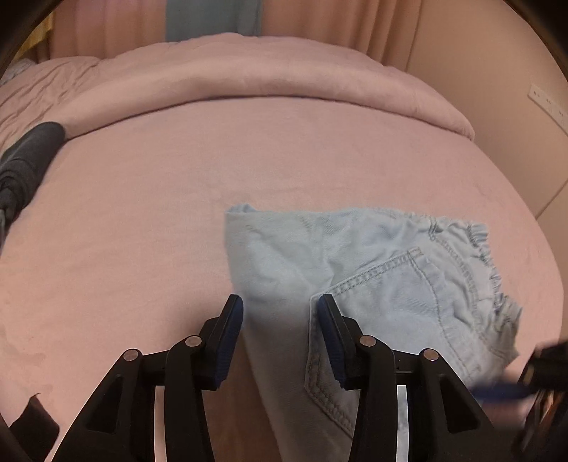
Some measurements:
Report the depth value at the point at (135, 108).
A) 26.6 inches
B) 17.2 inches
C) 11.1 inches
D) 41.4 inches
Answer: C)
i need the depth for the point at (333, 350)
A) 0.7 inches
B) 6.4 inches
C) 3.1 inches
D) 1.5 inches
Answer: C)
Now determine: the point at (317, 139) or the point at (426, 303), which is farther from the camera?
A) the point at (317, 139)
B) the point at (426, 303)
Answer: A)
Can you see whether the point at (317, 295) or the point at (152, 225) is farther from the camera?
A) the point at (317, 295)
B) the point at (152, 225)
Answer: B)
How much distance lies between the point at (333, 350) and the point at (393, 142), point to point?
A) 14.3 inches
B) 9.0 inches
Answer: A)
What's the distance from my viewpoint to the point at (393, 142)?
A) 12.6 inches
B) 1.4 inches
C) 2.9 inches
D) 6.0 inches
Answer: A)
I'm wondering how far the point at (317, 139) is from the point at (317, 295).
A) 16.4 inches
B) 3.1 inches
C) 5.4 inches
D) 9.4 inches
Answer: D)
